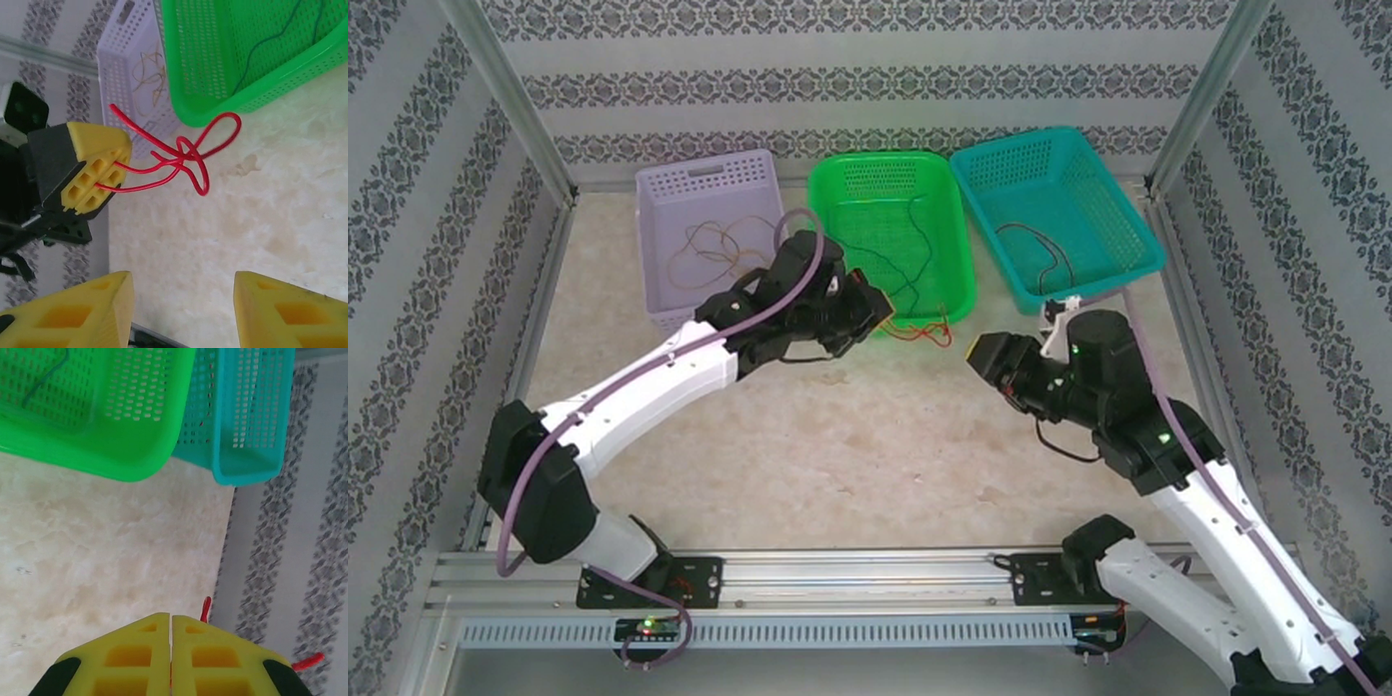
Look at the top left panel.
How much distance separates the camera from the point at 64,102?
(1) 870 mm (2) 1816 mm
1
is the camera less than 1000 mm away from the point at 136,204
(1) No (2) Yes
2
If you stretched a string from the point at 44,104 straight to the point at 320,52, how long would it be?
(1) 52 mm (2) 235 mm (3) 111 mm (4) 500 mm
2
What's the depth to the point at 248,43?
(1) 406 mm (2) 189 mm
1
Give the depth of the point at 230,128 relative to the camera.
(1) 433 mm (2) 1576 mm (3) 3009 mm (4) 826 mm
1
